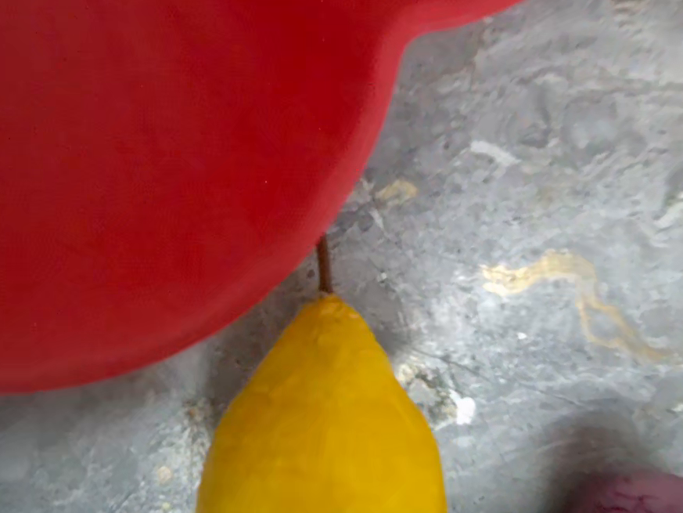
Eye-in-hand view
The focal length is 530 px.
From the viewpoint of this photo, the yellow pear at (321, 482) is 9 cm away.
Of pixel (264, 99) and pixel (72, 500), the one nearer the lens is pixel (264, 99).
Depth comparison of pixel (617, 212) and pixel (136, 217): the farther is pixel (617, 212).
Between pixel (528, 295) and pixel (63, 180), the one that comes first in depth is pixel (63, 180).
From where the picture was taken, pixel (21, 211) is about 8 cm away.
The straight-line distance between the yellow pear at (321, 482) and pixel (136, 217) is 5 cm.
